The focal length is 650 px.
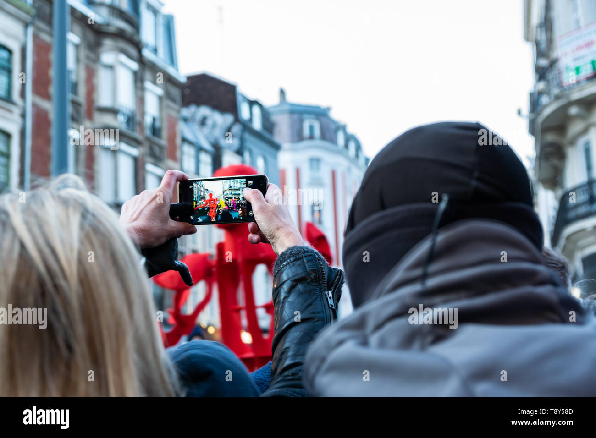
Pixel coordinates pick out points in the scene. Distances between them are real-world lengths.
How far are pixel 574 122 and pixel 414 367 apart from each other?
19.2 metres

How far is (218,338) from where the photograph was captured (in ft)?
90.5

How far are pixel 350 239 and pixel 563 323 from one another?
17.4 inches

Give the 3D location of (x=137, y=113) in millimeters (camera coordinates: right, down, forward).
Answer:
(-5629, -3696, 22672)

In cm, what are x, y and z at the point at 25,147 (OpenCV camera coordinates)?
(-705, -186, 1672)

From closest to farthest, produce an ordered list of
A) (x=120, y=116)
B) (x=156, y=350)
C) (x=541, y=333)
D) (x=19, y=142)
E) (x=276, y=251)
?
(x=541, y=333) → (x=156, y=350) → (x=276, y=251) → (x=19, y=142) → (x=120, y=116)

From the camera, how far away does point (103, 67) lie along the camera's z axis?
2105cm

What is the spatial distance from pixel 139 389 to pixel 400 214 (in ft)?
1.96

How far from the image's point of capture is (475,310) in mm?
1108

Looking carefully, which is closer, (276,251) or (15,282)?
(15,282)

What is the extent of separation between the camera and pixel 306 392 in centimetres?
140

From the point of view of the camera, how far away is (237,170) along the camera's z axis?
661 centimetres

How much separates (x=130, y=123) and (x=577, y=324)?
22165 mm

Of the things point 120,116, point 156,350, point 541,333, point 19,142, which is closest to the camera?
point 541,333

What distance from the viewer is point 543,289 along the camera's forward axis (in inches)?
44.2

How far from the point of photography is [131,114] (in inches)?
875

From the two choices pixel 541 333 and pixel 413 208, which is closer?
pixel 541 333

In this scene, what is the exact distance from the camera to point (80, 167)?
65.0ft

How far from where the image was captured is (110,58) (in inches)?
832

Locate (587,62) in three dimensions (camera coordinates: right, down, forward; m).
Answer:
(7.69, -4.16, 17.11)

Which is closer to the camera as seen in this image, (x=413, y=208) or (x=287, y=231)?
(x=413, y=208)

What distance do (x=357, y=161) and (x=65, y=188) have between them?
168ft

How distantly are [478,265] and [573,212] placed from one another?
18495 mm
